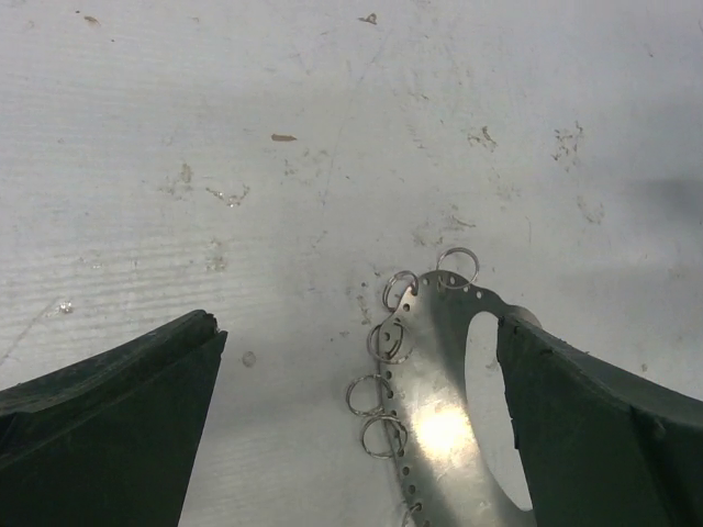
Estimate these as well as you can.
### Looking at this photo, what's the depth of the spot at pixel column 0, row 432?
roughly 2.5 inches

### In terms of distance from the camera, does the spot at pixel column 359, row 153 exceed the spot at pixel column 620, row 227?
no

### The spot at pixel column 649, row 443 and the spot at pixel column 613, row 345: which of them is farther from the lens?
the spot at pixel column 613, row 345

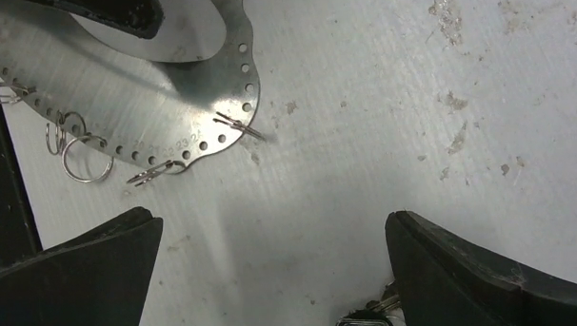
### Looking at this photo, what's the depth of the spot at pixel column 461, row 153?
roughly 6.6 inches

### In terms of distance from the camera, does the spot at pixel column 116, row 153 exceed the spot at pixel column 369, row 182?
yes

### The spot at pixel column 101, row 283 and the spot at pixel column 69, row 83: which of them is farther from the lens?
the spot at pixel column 69, row 83

